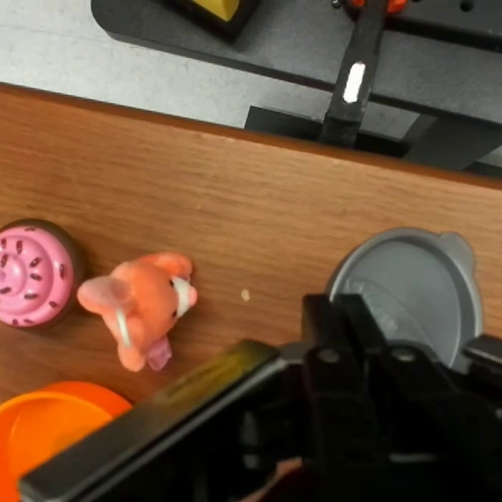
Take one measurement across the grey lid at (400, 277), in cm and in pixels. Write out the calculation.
True size: about 4.9 cm
Edge pixels: (348, 254), (481, 313)
Size in the image = sqrt((481 - 348)^2 + (313 - 254)^2) = 145 px
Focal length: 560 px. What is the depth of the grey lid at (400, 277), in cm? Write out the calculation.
Distance = focal length * true size / size in the image = 560 * 4.9 / 145 = 18.9 cm
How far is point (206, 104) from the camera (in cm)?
105.6
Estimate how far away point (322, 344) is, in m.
0.136
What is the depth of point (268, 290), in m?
0.276
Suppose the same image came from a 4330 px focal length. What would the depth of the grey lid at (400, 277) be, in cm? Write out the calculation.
Distance = focal length * true size / size in the image = 4330 * 4.9 / 145 = 146.3 cm
